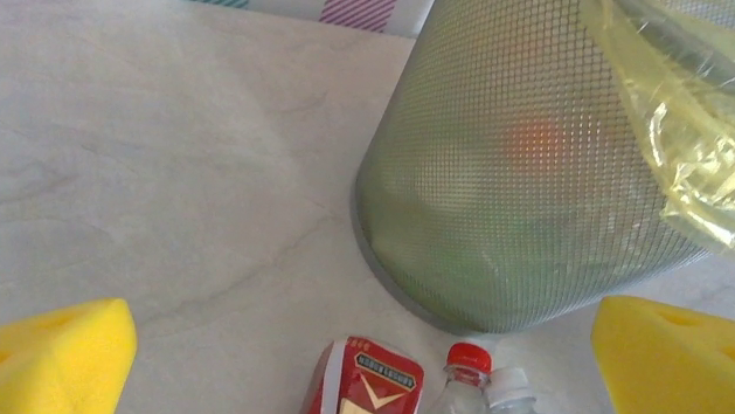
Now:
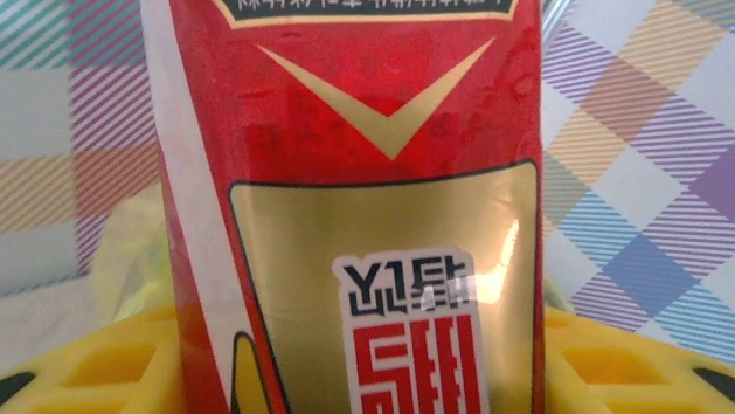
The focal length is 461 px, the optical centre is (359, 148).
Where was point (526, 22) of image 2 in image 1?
moved
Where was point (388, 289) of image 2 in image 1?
out of view
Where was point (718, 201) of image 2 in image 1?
out of view
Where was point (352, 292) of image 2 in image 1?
out of view
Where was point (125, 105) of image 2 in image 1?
out of view
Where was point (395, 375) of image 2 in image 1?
out of view
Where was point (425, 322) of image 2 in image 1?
out of view
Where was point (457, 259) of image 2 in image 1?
out of view
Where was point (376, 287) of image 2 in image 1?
out of view
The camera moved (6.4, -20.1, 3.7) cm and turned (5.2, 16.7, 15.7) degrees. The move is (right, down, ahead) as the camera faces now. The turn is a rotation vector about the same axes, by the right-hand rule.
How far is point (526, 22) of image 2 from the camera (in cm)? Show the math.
Same point in image 1: it moved, so can't triangulate
Estimated depth ≈ 6.1 cm
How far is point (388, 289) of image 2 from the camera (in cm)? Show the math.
Same point in image 1: out of view, so can't triangulate
Estimated depth ≈ 5.6 cm
